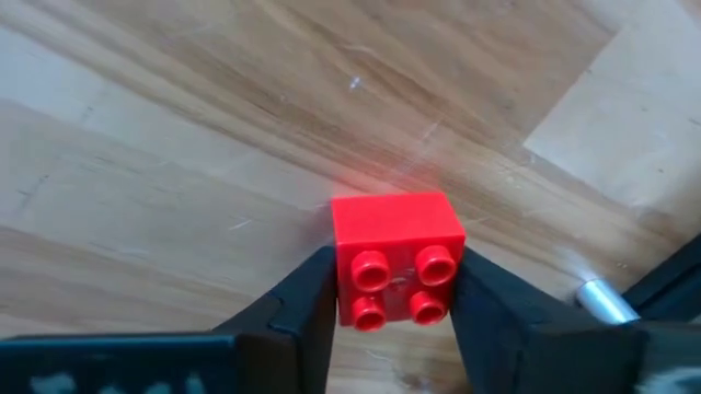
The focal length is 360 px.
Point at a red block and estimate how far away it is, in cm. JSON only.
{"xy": [400, 233], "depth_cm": 8.7}
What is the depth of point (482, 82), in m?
0.088
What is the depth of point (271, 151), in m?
0.090
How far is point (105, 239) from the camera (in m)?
0.096
